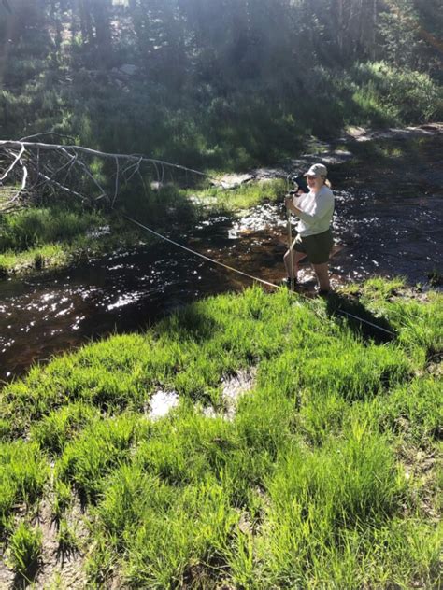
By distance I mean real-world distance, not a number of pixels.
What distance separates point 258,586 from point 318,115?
22832 mm

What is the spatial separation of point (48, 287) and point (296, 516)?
686 cm

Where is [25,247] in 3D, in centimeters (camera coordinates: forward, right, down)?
(1001, -467, -112)

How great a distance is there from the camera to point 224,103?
2195 centimetres

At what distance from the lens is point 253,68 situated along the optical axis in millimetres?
30062

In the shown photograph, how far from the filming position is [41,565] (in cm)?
296

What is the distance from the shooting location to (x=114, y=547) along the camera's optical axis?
3.00 meters

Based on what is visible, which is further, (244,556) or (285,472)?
(285,472)

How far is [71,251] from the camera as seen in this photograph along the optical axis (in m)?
9.72

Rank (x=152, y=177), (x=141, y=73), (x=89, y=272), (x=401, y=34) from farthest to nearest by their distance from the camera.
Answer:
(x=401, y=34) → (x=141, y=73) → (x=152, y=177) → (x=89, y=272)

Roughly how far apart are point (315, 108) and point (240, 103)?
4.00 meters

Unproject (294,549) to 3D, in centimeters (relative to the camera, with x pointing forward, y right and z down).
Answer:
(270, 47, 164)

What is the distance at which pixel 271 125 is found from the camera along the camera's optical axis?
1970cm

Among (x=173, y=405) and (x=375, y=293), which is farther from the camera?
(x=375, y=293)

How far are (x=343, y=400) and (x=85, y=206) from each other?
32.7 feet

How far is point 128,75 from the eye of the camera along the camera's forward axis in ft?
88.5

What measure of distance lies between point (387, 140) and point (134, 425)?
20.4 metres

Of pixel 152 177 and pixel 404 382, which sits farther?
pixel 152 177

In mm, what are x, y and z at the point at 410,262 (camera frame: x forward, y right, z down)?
(8156, 3676, -626)

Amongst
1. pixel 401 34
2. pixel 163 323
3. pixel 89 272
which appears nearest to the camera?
pixel 163 323

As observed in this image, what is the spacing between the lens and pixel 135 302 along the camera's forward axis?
7.57 meters

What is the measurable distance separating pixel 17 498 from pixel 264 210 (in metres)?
9.96

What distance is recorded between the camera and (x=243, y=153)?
54.8ft
